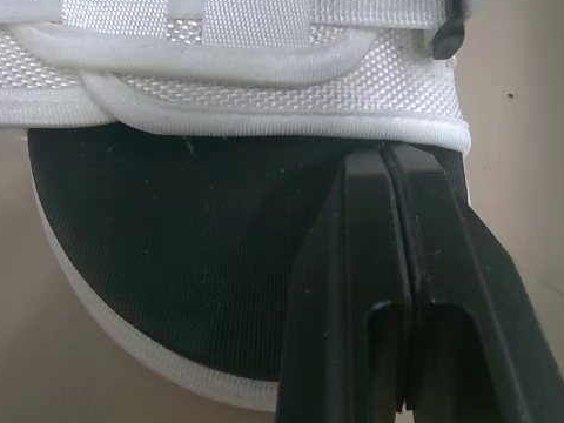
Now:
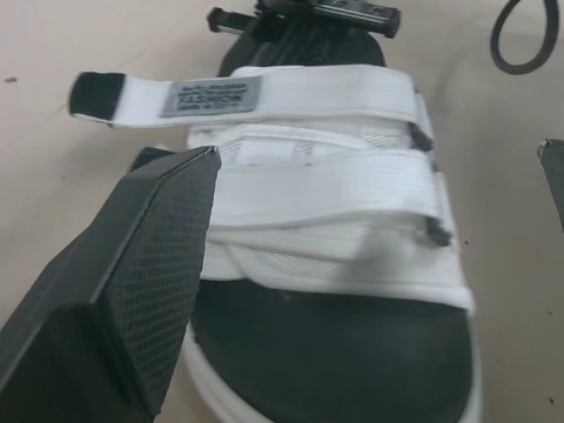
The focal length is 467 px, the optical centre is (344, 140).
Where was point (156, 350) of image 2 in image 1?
on the gripper
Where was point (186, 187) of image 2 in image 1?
on the gripper
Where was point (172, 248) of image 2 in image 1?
on the gripper
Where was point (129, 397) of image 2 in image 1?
on the gripper
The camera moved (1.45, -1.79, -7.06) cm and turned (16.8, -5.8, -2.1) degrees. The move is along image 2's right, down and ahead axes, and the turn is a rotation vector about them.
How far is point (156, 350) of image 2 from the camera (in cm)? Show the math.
In image 1: it moves with the camera, so can't triangulate
Depth ≈ 6.8 cm
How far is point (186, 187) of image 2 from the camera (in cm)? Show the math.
In image 1: it moves with the camera, so can't triangulate
Depth ≈ 8.1 cm
